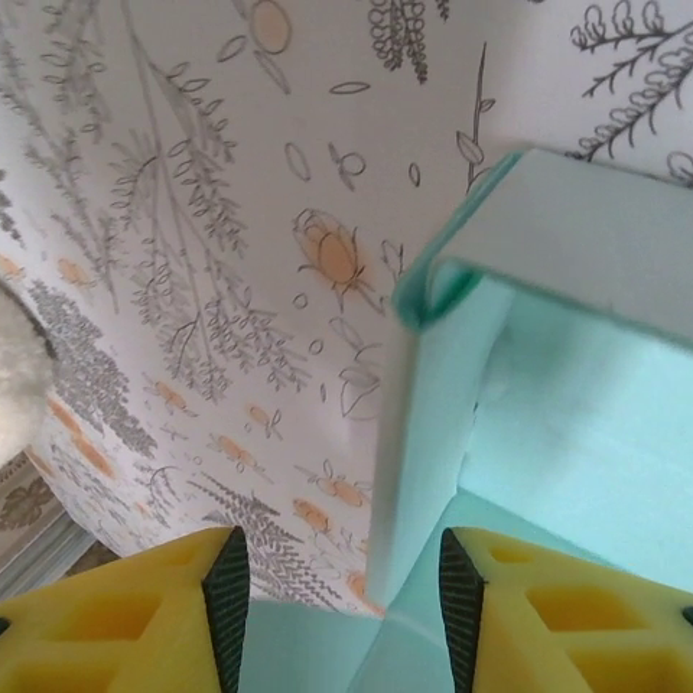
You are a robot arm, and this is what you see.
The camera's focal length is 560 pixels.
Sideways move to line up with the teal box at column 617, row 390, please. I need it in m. Around 0.053 m right.
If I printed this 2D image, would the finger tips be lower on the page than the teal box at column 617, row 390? Yes.
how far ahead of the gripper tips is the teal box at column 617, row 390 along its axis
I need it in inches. Something like 1.0 in.
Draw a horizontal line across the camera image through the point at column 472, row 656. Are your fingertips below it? No.
